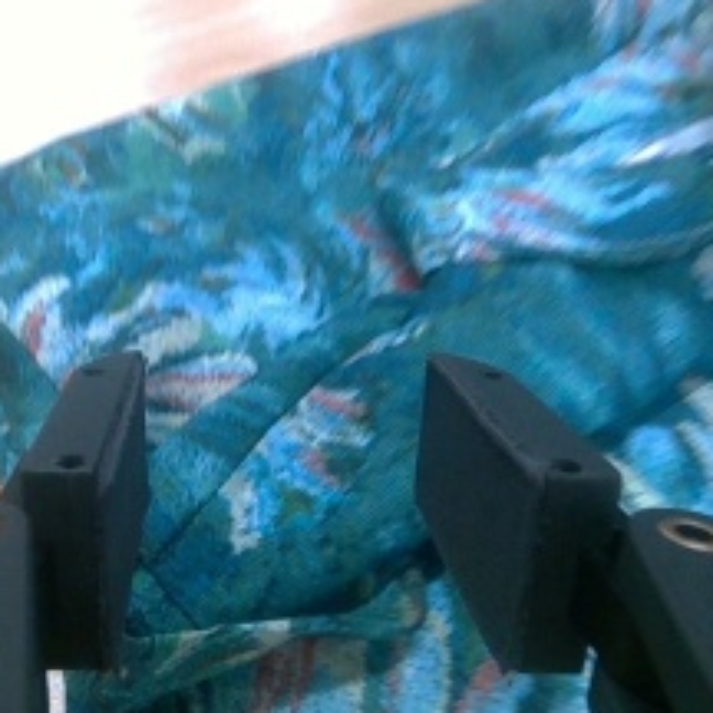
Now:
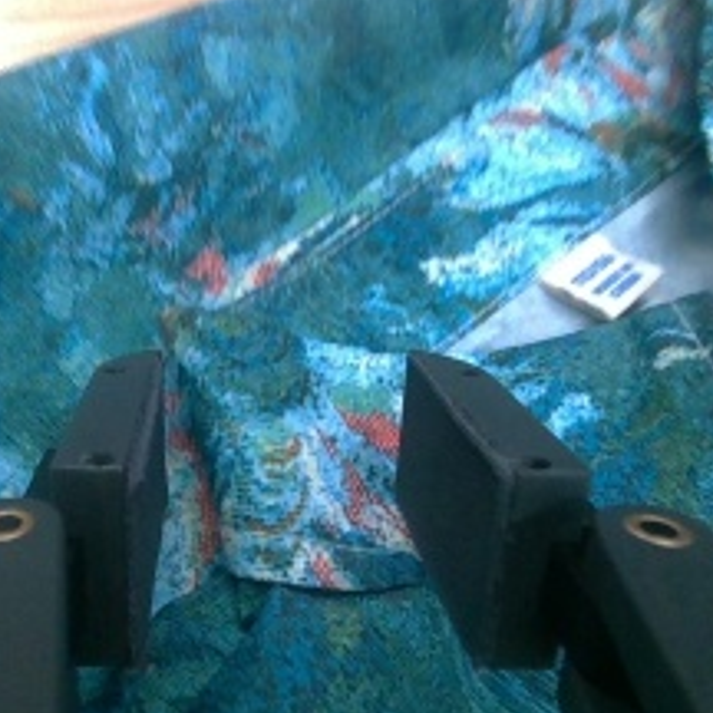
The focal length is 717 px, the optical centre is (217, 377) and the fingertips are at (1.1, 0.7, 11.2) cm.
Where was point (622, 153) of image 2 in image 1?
[681, 97]
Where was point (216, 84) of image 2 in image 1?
[401, 66]
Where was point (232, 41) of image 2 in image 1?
[411, 42]
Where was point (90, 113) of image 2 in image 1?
[330, 79]
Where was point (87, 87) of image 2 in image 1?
[328, 65]
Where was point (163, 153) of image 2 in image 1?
[370, 104]
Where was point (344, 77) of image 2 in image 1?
[481, 64]
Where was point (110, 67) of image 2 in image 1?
[340, 56]
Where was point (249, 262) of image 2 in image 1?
[418, 168]
